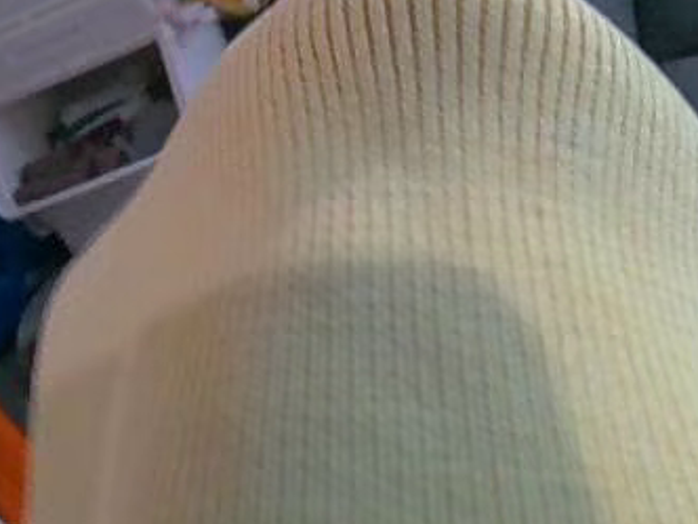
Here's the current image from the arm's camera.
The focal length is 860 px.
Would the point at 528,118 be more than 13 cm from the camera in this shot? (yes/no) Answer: no
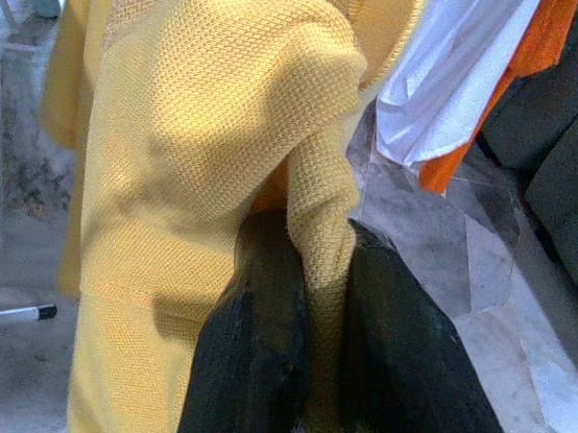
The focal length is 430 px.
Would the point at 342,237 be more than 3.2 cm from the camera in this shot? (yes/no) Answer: yes
